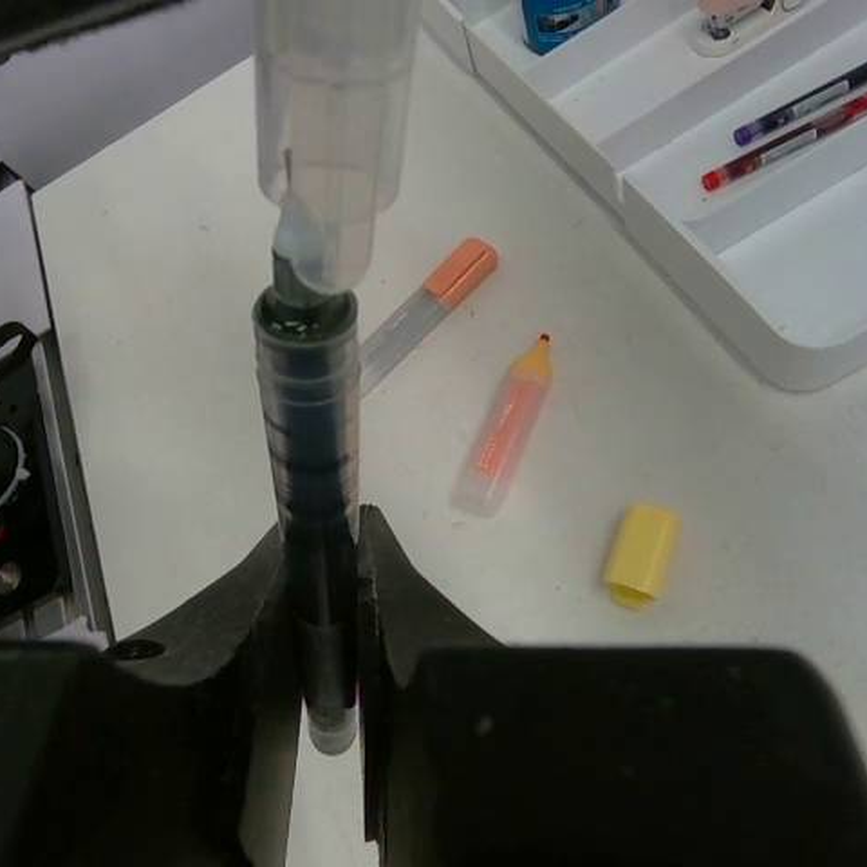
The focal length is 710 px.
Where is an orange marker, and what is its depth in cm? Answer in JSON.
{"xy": [504, 427], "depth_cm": 35.8}
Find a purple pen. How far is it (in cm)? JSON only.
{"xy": [837, 87], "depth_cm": 37.1}
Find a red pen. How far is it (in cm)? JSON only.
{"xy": [801, 141], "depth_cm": 37.0}
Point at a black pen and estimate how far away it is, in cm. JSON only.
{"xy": [311, 486], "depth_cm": 8.1}
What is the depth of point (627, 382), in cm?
35.8
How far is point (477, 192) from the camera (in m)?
0.441
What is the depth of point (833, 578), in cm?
29.3
